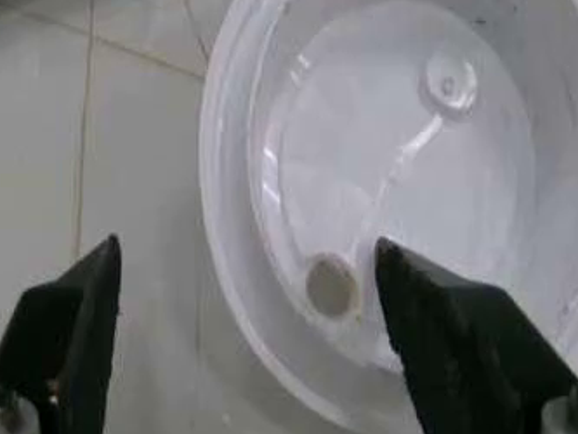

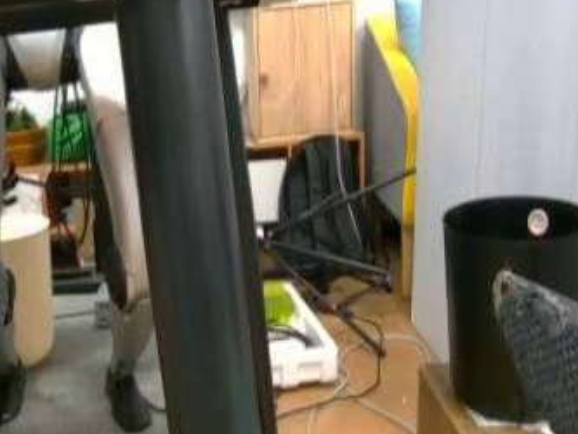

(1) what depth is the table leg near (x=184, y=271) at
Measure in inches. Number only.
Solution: 10.6
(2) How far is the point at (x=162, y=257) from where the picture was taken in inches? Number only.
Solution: 10.6
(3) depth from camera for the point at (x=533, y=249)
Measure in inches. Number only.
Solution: 35.8
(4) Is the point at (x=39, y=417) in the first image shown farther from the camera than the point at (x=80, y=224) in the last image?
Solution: No
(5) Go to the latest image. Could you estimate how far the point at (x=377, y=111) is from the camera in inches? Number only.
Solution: 85.8
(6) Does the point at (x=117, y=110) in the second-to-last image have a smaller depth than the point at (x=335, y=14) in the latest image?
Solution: Yes
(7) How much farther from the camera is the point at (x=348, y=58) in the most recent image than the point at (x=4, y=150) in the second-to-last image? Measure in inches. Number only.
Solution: 81.7
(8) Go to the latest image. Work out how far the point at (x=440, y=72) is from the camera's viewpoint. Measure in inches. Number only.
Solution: 62.5
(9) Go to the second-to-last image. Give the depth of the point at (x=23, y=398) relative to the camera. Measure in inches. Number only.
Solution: 3.1
